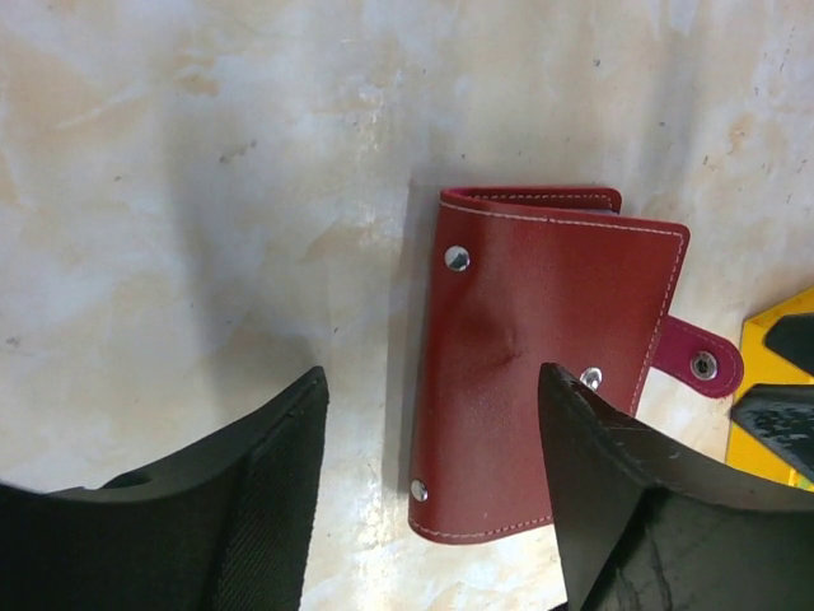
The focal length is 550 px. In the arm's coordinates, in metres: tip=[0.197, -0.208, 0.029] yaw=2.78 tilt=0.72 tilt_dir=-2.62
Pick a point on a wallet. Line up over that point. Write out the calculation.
Wallet: pixel (552, 280)
Spot straight below the gripper: (426, 369)
Gap right in the image ≈ 0.035 m
Gap up in the image ≈ 0.024 m
Image right, in the arm's axes = (cos(yaw), sin(yaw)) = (cos(2.78), sin(2.78)) = (-0.935, 0.354)
Image up, in the arm's axes = (-sin(yaw), cos(yaw)) = (-0.354, -0.935)
Move = gap right · image right + gap up · image up = 0.035 · (-0.935, 0.354) + 0.024 · (-0.354, -0.935) = (-0.041, -0.010) m
New position = tip + move = (0.197, -0.208) + (-0.041, -0.010) = (0.156, -0.218) m
Length of the move = √((-0.041)² + (-0.010)²) = 0.042 m
Lined up already (within 0.02 m)? 0.042 ≥ 0.02, so no
